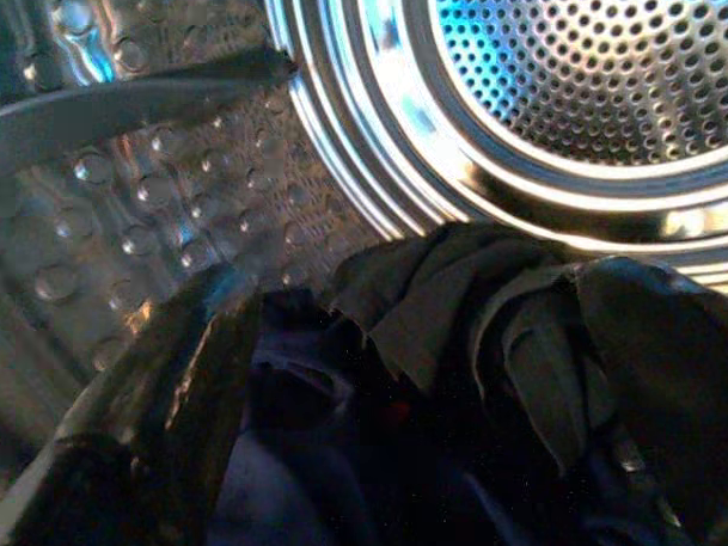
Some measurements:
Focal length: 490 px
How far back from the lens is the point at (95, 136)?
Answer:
About 28.0 cm.
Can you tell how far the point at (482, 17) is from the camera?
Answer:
About 43.5 cm.
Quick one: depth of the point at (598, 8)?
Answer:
About 38.8 cm.
